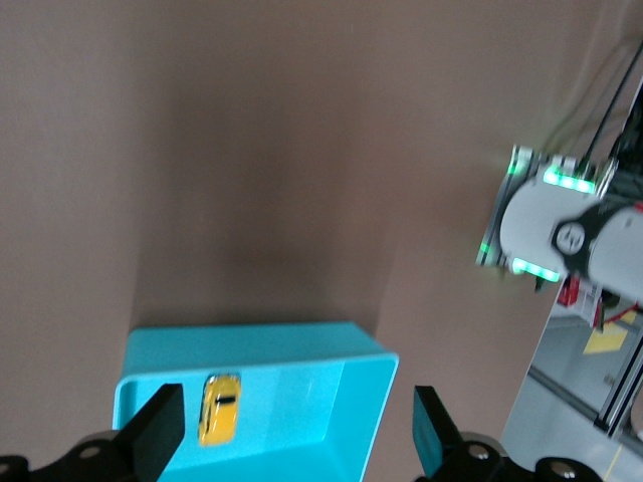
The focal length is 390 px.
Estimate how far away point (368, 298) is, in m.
0.57
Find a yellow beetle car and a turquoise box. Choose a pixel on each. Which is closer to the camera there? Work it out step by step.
Yellow beetle car: pixel (222, 392), depth ~ 48.8 cm
Turquoise box: pixel (315, 379), depth ~ 58.1 cm
Depths: 48.8 < 58.1
Closer to the camera: yellow beetle car
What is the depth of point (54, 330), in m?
0.41
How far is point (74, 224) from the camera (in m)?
0.38
